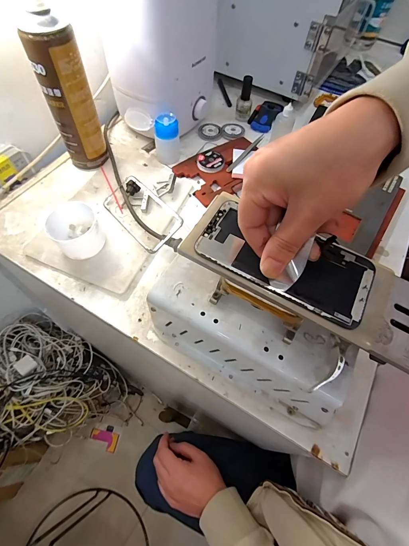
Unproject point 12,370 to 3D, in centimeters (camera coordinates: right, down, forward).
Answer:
(-50.9, 25.8, 74.0)

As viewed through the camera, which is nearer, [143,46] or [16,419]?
[143,46]

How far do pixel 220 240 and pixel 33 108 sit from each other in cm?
43.9

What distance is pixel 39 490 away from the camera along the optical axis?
2.886 feet

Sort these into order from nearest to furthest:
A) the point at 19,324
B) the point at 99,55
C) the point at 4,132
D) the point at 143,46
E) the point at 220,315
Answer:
the point at 220,315
the point at 143,46
the point at 4,132
the point at 99,55
the point at 19,324

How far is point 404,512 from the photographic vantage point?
20.6 cm

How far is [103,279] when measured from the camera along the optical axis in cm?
38.2

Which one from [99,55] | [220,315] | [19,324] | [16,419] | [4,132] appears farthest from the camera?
[19,324]

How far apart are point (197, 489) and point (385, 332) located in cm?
39.2

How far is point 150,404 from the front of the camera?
0.98 metres

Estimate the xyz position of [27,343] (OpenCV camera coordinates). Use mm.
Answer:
(-509, 202, 804)

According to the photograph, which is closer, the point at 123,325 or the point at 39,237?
the point at 123,325

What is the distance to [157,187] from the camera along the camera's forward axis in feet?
1.53

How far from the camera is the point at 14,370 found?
2.420ft

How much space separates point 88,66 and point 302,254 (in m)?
0.54

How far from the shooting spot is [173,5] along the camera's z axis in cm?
37.3

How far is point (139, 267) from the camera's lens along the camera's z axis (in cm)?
39.3

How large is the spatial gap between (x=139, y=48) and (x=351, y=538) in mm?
597

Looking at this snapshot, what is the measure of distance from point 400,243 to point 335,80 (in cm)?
47.9

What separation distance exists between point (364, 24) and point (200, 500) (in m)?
1.12

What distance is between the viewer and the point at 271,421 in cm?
31.0

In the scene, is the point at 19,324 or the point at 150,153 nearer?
the point at 150,153

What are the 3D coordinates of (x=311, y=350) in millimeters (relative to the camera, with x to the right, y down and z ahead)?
(102, 74, 267)
